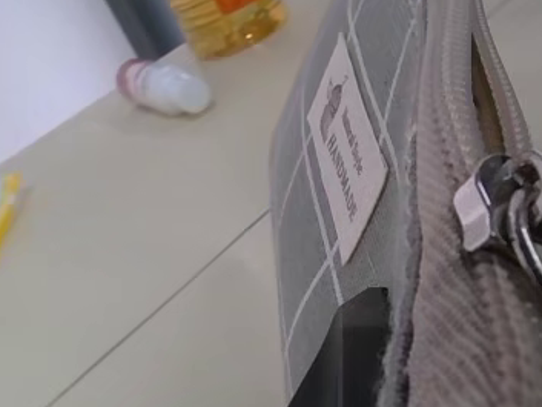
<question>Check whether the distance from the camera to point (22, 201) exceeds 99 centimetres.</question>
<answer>no</answer>
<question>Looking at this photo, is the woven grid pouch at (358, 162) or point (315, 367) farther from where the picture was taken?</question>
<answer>the woven grid pouch at (358, 162)</answer>
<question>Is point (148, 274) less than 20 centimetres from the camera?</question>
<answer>no</answer>
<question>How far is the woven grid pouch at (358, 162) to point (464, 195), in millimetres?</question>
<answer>61 millimetres</answer>
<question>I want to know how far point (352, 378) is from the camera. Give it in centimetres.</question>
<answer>6.5 centimetres</answer>
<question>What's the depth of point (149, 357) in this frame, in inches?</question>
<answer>9.9 inches</answer>
